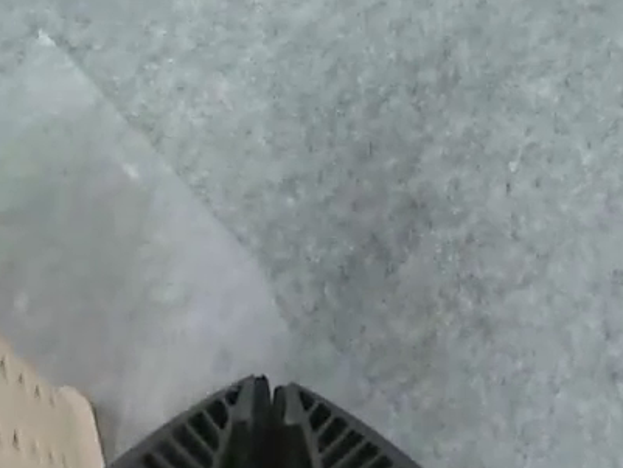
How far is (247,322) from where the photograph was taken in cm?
34.1

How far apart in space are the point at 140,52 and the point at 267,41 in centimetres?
7.2

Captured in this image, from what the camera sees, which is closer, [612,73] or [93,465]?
[93,465]

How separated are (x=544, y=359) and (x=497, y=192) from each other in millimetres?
91

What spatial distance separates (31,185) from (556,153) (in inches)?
10.92

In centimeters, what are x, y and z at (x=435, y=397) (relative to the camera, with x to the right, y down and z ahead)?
(5.9, 7.7, 32.4)

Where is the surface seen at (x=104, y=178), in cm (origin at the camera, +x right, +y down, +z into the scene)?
(-10.9, -2.9, 37.6)

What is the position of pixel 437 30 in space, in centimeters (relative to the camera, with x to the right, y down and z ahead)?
(7.2, -11.5, 40.7)

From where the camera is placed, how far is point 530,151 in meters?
0.374

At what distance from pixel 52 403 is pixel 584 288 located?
9.89 inches

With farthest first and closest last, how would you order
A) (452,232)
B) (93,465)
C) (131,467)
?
(452,232), (93,465), (131,467)

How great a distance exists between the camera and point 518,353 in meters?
0.331

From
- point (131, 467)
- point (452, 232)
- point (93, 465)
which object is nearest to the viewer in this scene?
point (131, 467)

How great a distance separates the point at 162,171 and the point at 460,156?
158mm

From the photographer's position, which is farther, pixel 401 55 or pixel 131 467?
pixel 401 55

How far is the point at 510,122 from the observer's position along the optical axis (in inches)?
15.03

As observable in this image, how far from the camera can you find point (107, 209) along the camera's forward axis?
36.9 centimetres

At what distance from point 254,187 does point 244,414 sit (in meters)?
0.258

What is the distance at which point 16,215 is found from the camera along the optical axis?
0.369 metres

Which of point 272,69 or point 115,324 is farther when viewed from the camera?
point 272,69

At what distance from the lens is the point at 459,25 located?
40.8cm

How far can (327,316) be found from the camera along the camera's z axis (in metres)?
0.341

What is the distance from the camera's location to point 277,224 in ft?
1.188
